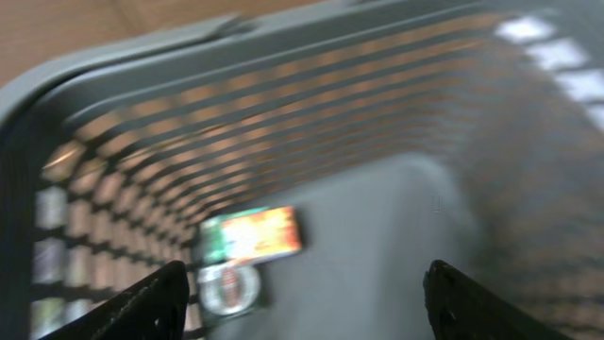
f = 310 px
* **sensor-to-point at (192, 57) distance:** 21.1 centimeters
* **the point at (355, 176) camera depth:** 42.7 centimeters
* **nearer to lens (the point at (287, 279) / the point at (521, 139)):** the point at (521, 139)
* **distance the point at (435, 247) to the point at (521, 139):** 16.1 centimeters
